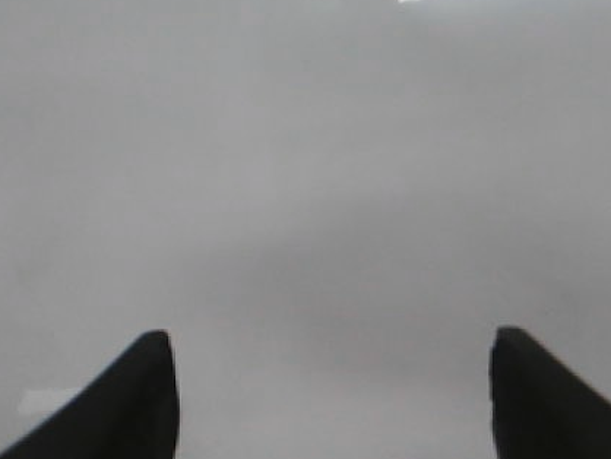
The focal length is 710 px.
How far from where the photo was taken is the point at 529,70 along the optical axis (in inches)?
8.64

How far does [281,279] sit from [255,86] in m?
0.068

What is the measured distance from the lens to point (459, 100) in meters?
0.226

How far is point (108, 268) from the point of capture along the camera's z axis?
0.272m

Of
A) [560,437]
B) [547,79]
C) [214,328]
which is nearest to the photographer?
[560,437]

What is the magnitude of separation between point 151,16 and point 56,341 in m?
0.128

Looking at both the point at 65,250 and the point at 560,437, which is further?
the point at 65,250

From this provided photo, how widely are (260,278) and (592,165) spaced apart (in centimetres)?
11.6

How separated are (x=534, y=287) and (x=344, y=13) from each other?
0.109 m

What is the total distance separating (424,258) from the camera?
232 mm

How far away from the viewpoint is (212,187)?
25.5 cm

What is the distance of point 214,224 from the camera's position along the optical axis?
25.6 cm

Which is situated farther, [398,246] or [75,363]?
[75,363]

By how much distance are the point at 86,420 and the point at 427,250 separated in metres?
0.158

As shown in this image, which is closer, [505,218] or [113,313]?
[505,218]

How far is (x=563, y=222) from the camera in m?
0.219

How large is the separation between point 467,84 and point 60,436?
0.175 m

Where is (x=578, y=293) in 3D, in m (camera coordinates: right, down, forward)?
(0.084, 0.020, 0.220)

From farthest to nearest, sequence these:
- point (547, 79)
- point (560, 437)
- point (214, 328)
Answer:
point (214, 328)
point (547, 79)
point (560, 437)

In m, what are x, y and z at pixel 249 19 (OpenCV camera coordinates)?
(-0.020, -0.074, 0.249)

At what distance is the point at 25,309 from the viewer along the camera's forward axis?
286 millimetres

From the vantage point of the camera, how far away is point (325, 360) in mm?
249

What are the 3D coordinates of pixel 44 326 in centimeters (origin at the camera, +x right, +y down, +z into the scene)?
(-10.0, 3.7, 28.4)
